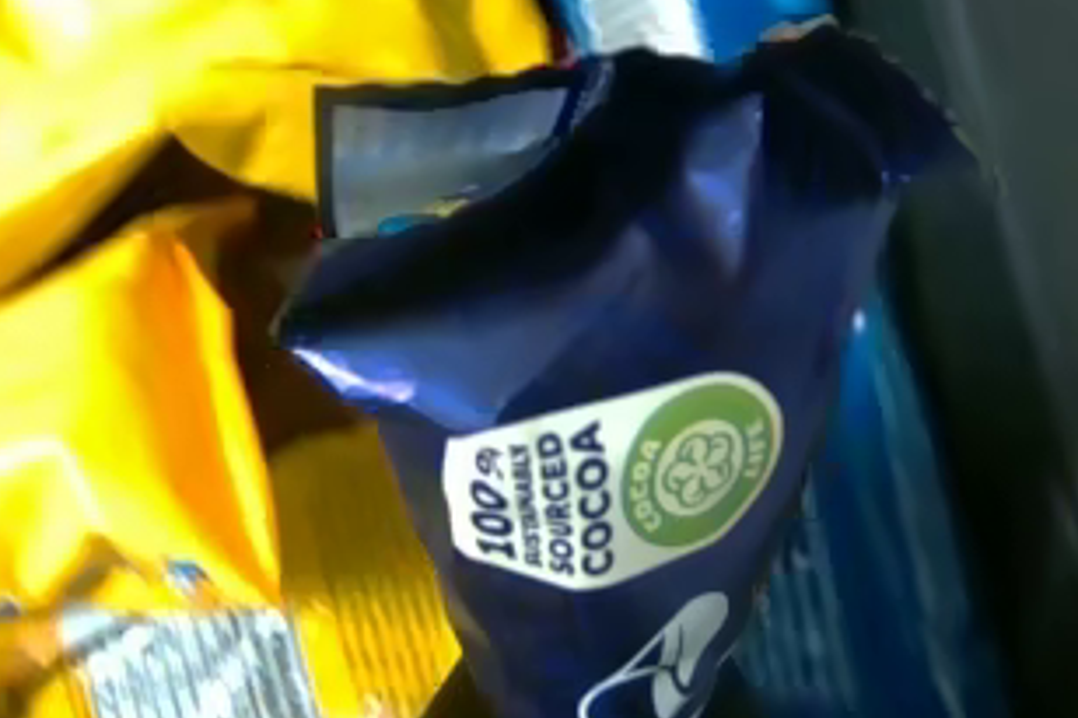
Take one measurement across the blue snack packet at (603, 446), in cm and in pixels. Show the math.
Real span: about 2.9 cm
Edges: (280, 318), (784, 519)
Span in pixels = sqrt((784 - 280)^2 + (519 - 318)^2) = 543 px
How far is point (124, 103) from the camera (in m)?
0.154
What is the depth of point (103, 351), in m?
0.148
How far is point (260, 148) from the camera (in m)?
0.158
